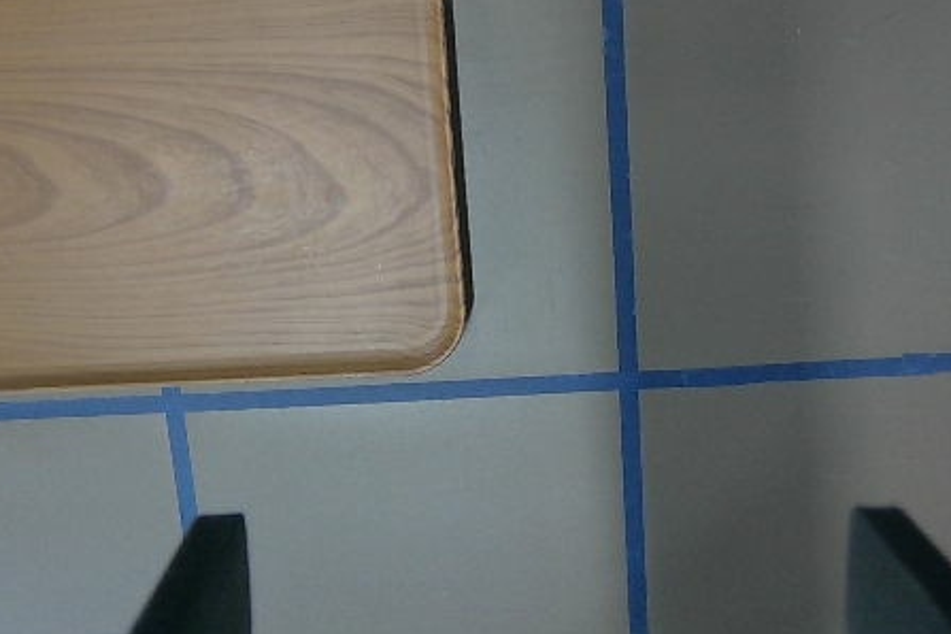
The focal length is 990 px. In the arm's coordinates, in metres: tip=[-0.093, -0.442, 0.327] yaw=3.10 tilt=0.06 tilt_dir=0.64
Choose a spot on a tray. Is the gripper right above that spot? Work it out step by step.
Tray: pixel (141, 162)
Spot straight below the gripper: (528, 191)
Offset right in the picture ~ -0.197 m
Offset up in the picture ~ 0.018 m
Picture right, in the arm's axes = (cos(yaw), sin(yaw)) = (cos(3.10), sin(3.10)) = (-0.999, 0.042)
Picture up, in the arm's axes = (-sin(yaw), cos(yaw)) = (-0.042, -0.999)
Move = offset right * picture right + offset up * picture up = -0.197 * (-0.999, 0.042) + 0.018 * (-0.042, -0.999) = (0.196, -0.026) m
Target = tip + move = (-0.093, -0.442) + (0.196, -0.026) = (0.103, -0.468) m
Length of the move = sqrt(0.196**2 + (-0.026)**2) = 0.198 m
Lined up (within 0.02 m)? 0.198 >= 0.02, so no
